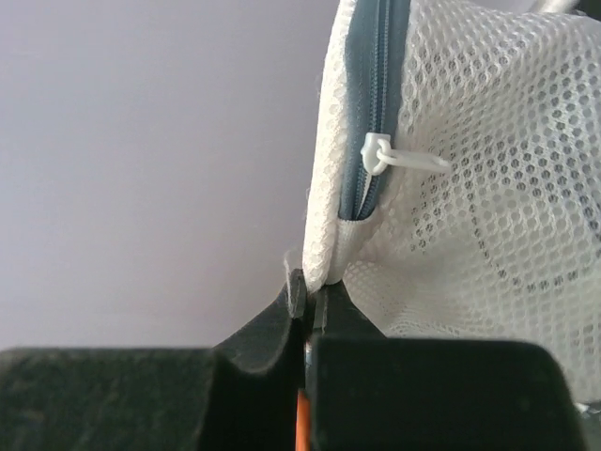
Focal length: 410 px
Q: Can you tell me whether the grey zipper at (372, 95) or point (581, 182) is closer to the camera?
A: grey zipper at (372, 95)
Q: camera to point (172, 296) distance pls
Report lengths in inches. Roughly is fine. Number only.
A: 24
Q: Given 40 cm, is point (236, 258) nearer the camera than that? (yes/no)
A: No
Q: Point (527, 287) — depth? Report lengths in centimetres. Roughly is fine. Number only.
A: 15
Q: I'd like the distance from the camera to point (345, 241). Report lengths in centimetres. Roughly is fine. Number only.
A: 12
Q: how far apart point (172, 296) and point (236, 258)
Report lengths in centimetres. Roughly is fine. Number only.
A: 13
